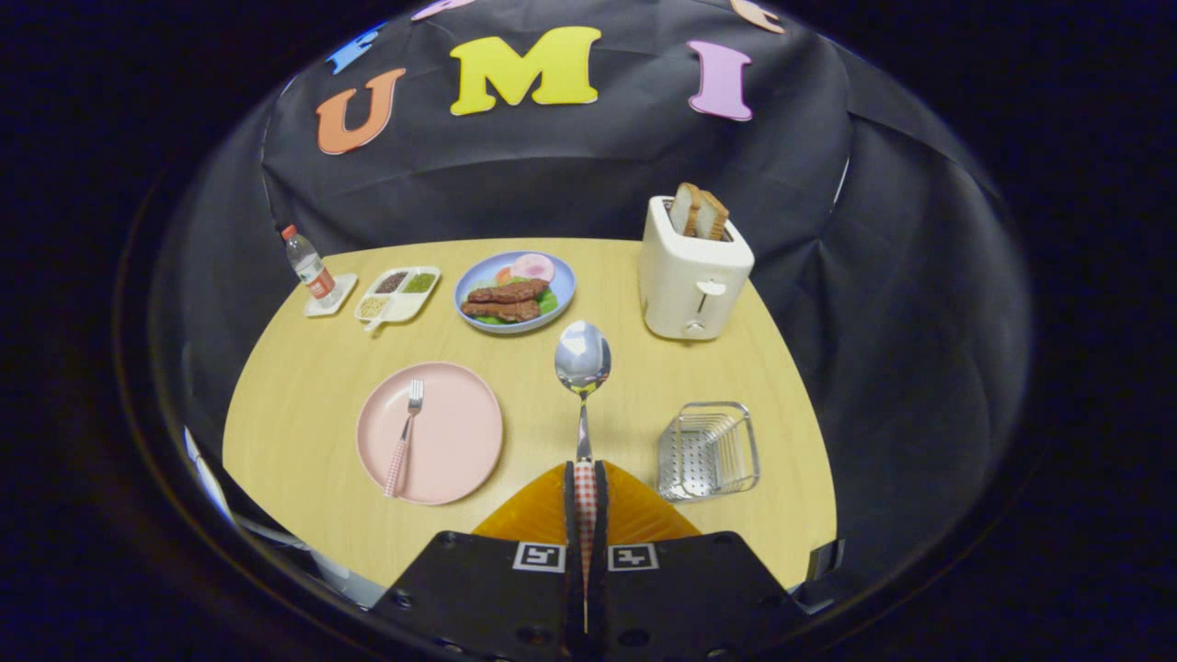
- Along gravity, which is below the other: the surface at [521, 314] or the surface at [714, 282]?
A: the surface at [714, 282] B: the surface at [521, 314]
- B
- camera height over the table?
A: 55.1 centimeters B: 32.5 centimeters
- B
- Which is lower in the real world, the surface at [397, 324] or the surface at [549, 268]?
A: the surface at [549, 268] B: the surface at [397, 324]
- B
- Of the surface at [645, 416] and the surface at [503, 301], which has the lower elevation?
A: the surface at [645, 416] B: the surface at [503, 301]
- A
